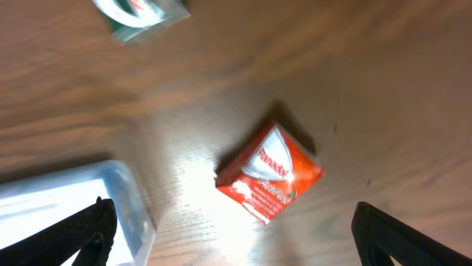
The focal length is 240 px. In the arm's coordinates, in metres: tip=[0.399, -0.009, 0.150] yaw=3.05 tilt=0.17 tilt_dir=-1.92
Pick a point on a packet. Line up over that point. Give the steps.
Packet: pixel (271, 173)
Spot straight below the gripper: (228, 125)
Offset right in the image ≈ 0.039 m
Offset up in the image ≈ -0.037 m
Image right, in the arm's axes = (cos(yaw), sin(yaw)) = (cos(3.05), sin(3.05)) = (-0.996, 0.091)
Image up, in the arm's axes = (-sin(yaw), cos(yaw)) = (-0.091, -0.996)
Move = offset right * image right + offset up * image up = 0.039 * (-0.996, 0.091) + (-0.037) * (-0.091, -0.996) = (-0.035, 0.040) m
New position = tip + move = (0.399, -0.009) + (-0.035, 0.040) = (0.364, 0.031) m
Length of the move = sqrt((-0.035)^2 + 0.040^2) = 0.053 m
Already lined up (within 0.02 m)? 0.053 >= 0.02, so no
